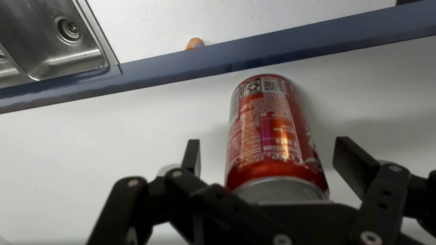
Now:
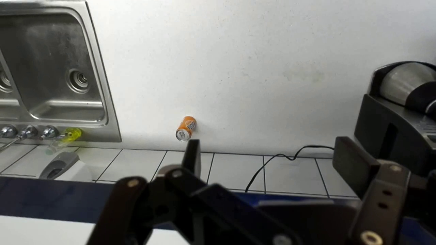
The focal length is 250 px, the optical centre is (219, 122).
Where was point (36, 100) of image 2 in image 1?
[33, 62]
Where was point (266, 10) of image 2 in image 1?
out of view
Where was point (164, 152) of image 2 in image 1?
hidden
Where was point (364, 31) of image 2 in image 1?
out of view
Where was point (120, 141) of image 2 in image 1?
hidden
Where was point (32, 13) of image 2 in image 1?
out of view
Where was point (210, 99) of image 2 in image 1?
[214, 9]
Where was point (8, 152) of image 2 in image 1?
hidden
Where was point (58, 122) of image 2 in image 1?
hidden
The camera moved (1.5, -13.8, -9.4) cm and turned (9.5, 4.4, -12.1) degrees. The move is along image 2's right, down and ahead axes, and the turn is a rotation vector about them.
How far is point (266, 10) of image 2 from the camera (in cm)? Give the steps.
In image 1: out of view, so can't triangulate
Estimated depth ~ 76.0 cm
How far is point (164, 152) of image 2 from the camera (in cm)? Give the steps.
In image 1: hidden, so can't triangulate
Estimated depth ~ 104.5 cm
